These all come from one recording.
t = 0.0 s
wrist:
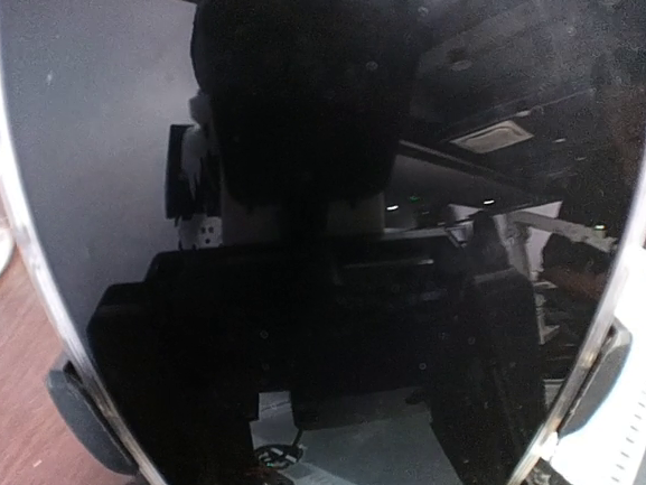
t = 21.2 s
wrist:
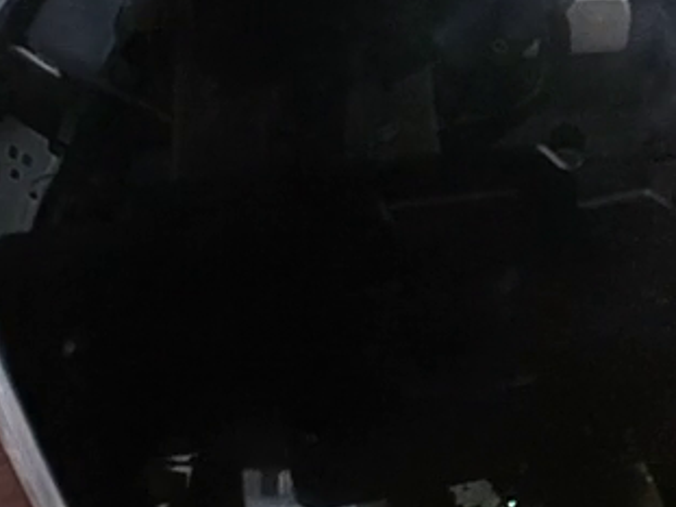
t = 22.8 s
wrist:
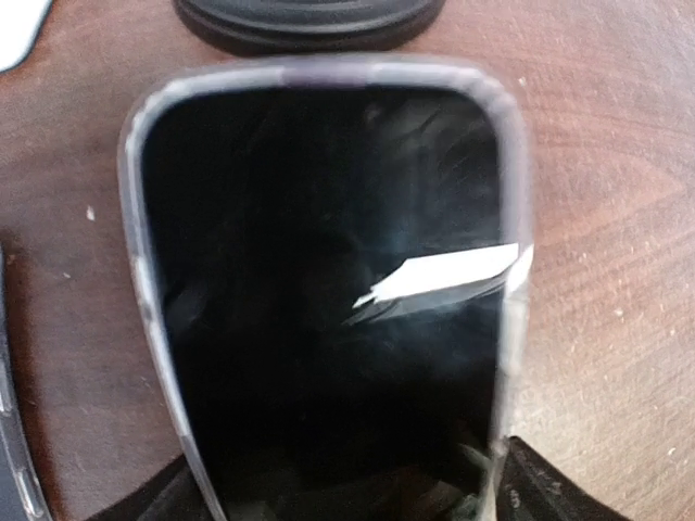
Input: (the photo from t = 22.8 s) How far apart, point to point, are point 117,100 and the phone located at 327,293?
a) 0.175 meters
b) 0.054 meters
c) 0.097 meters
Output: c
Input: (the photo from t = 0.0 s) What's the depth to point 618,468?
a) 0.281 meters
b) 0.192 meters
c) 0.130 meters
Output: b
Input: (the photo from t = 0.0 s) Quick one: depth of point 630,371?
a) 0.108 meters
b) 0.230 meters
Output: b
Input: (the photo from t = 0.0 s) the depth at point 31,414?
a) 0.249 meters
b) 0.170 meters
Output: a
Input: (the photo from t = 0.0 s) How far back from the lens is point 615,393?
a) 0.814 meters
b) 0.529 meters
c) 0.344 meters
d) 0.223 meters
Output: d
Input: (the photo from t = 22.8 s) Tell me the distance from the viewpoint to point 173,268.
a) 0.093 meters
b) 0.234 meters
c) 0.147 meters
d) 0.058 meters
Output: a
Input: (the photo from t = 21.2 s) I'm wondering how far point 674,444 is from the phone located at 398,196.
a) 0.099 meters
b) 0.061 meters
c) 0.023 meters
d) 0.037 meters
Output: d
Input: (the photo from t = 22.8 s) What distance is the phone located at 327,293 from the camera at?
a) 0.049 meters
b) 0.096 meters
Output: b
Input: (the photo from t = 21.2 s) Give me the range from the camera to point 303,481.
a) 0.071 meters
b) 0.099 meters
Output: a
